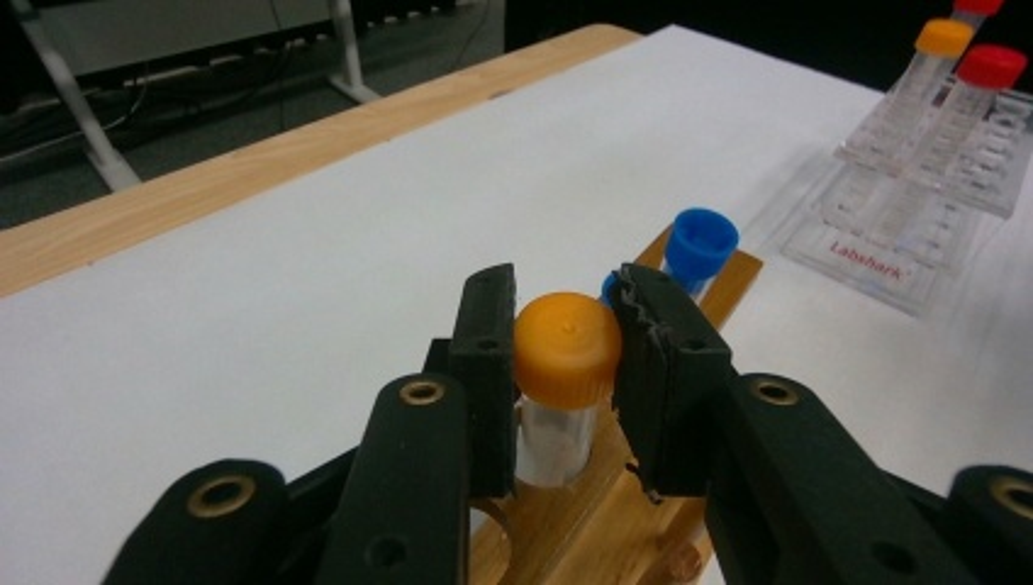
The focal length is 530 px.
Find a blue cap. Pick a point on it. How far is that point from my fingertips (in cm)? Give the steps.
Where the fingertips would meet: at (561, 328), depth ≈ 11.4 cm
Blue cap: at (705, 235), depth ≈ 13.4 cm
Ahead = object depth − fingertip depth = 13.4 − 11.4 = 2.0 cm
Right of the fingertips ≈ 3.8 cm
Down from the fingertips ≈ -2.2 cm
Total distance = √(ahead² + right² + down²) = √(2.0² + 3.8² + (-2.2)²) = 4.8 cm
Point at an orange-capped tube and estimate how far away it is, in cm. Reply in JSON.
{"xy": [564, 327], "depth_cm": 8.5}
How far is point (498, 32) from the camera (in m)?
2.269
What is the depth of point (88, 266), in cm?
28.2
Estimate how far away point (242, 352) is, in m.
0.248
